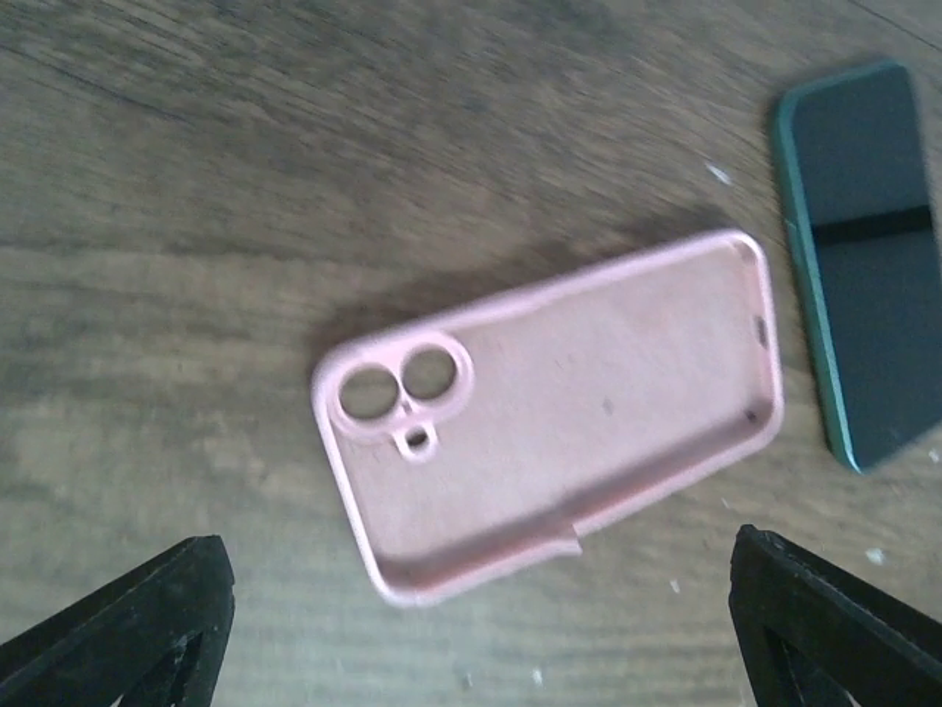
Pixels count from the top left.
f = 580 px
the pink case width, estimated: 8.4 centimeters
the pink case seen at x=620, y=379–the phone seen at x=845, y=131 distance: 12.5 centimeters
